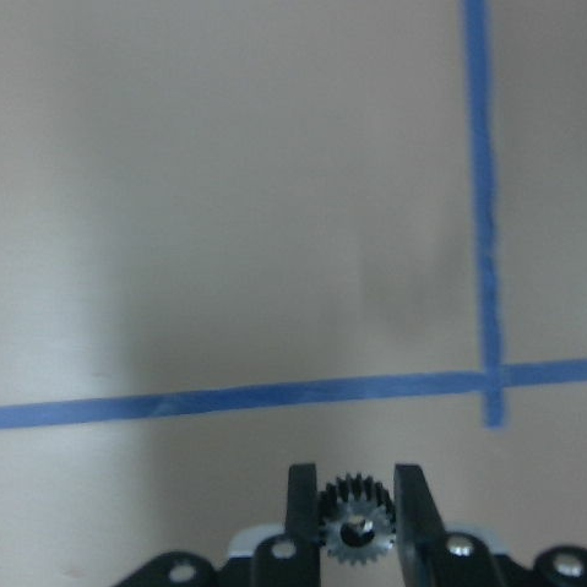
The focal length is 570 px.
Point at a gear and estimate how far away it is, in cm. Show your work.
Pixel: (354, 505)
Edge pixels: (357, 474), (357, 561)
Size in pixels = 561 - 474 = 87 px
Real size ≈ 2.3 cm
Depth = focal length · real size / size in pixels = 570 · 2.3 / 87 = 15.1 cm
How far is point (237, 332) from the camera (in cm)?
23.7
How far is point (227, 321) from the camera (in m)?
0.236
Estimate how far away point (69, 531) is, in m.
0.250
